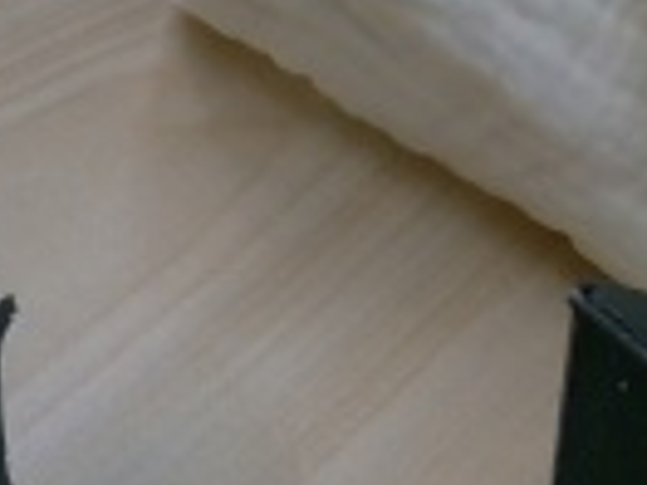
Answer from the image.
- pixel (x=169, y=394) camera depth: 153 mm
- range pixel (x=144, y=477) to pixel (x=169, y=394): 14 mm
- camera range to pixel (x=144, y=477): 144 mm
- pixel (x=639, y=360) distance from pixel (x=208, y=315): 85 mm
- pixel (x=178, y=330) to pixel (x=443, y=22) straight line: 64 mm
